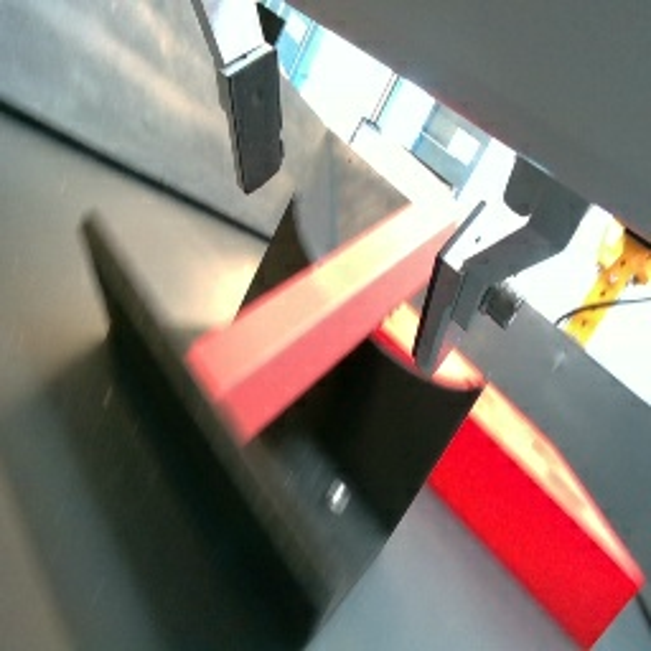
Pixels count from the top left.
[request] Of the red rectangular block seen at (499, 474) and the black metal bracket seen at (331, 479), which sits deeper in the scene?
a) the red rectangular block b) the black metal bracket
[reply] a
